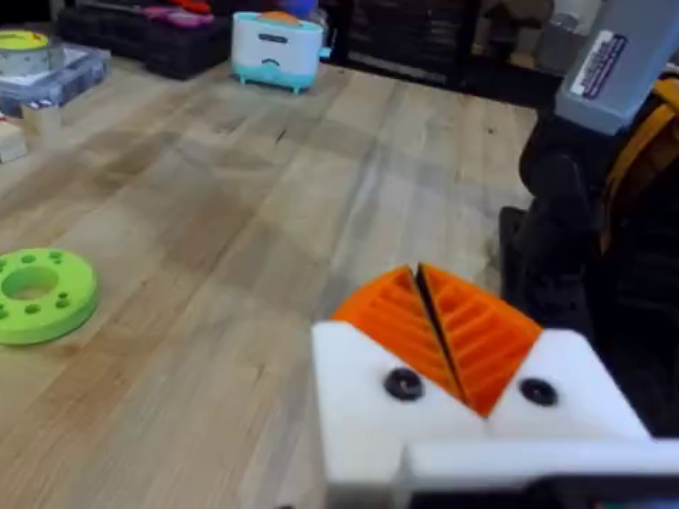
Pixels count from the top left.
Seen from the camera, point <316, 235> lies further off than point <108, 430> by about 202 mm.
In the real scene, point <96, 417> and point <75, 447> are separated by 21 mm, point to point.
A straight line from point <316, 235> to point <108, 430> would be 263 mm long.
